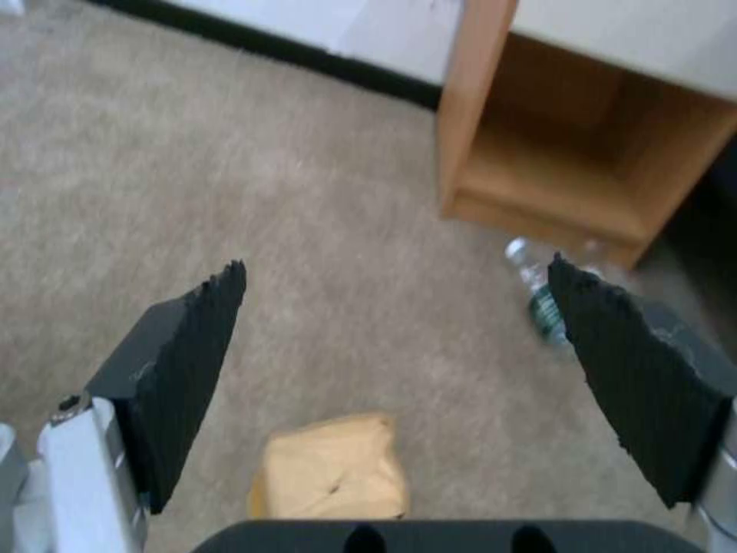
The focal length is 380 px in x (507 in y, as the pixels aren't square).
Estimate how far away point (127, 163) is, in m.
0.644
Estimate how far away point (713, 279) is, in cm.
70.9
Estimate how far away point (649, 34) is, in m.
0.511
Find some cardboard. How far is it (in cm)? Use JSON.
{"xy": [333, 468], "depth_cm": 38.4}
